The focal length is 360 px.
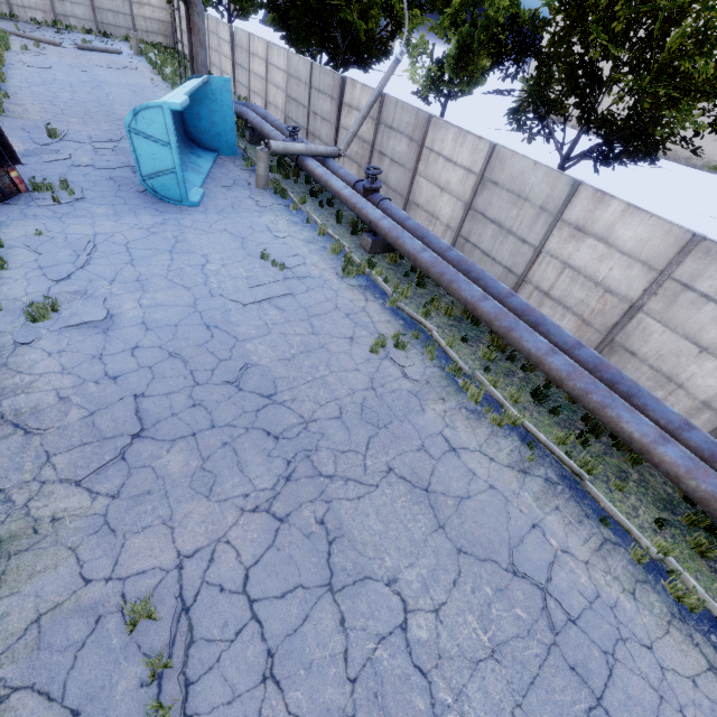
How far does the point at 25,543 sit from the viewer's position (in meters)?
4.40

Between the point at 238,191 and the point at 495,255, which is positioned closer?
the point at 495,255

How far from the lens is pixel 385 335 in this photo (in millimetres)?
8797

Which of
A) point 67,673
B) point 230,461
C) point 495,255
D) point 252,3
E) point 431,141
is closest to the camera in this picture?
point 67,673

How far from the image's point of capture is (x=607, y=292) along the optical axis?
9023mm

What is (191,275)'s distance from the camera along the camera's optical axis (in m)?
9.08

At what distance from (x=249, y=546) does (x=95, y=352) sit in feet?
15.5

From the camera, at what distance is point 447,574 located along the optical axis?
5160mm

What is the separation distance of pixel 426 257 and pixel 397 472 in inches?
241

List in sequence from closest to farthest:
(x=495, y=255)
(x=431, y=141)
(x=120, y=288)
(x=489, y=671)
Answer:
1. (x=489, y=671)
2. (x=120, y=288)
3. (x=495, y=255)
4. (x=431, y=141)

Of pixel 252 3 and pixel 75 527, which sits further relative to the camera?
pixel 252 3

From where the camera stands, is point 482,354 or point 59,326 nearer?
point 59,326

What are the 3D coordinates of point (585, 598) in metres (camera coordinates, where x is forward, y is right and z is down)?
(5.31, 3.36, 3.56)

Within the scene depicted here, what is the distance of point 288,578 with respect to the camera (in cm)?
471

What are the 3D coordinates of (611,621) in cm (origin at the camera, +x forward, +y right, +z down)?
(516, 363, 378)

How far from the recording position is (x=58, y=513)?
4.71m

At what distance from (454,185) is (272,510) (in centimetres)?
1142

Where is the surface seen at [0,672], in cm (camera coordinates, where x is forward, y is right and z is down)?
(361, -360, 316)

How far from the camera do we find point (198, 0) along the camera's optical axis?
583 inches

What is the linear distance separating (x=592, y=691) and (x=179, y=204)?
47.8 feet

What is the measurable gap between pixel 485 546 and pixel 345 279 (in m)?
7.54

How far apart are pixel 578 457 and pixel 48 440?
934 cm

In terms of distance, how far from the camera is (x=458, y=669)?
4387 millimetres
